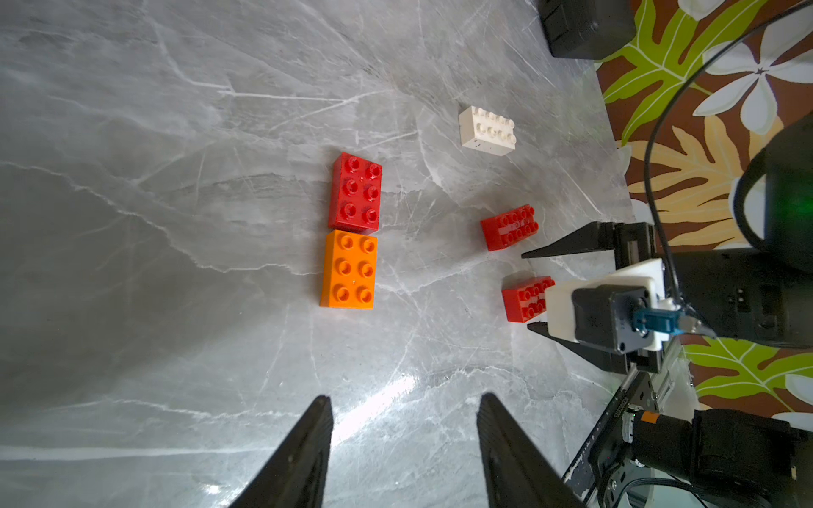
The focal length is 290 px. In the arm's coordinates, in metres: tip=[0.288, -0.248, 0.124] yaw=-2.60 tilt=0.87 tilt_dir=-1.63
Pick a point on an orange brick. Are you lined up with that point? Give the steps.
Orange brick: pixel (351, 249)
Going straight down, the gripper lands at: (309, 366)
Offset right in the picture ≈ 0.015 m
Offset up in the picture ≈ 0.070 m
Picture right, in the arm's axes = (cos(yaw), sin(yaw)) = (cos(-2.60), sin(-2.60)) = (-0.857, -0.516)
Picture up, in the arm's axes = (-sin(yaw), cos(yaw)) = (0.516, -0.857)
Move = offset right × picture right + offset up × picture up = 0.015 × (-0.857, -0.516) + 0.070 × (0.516, -0.857) = (0.023, -0.068) m
Goal = tip + move = (0.288, -0.248) + (0.023, -0.068) = (0.311, -0.316) m
Distance to move = √(0.023² + (-0.068)²) = 0.072 m
Lined up (within 0.02 m)? 0.072 ≥ 0.02, so no
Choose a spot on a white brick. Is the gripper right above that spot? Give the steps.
White brick: pixel (487, 129)
Going straight down, the gripper lands at: (309, 366)
Offset right in the picture ≈ 0.157 m
Offset up in the picture ≈ 0.204 m
Picture right, in the arm's axes = (cos(yaw), sin(yaw)) = (cos(-2.60), sin(-2.60)) = (-0.857, -0.516)
Picture up, in the arm's axes = (-sin(yaw), cos(yaw)) = (0.516, -0.857)
Move = offset right × picture right + offset up × picture up = 0.157 × (-0.857, -0.516) + 0.204 × (0.516, -0.857) = (-0.029, -0.256) m
Goal = tip + move = (0.288, -0.248) + (-0.029, -0.256) = (0.259, -0.504) m
Distance to move = √((-0.029)² + (-0.256)²) = 0.258 m
Lined up (within 0.02 m)? 0.258 ≥ 0.02, so no
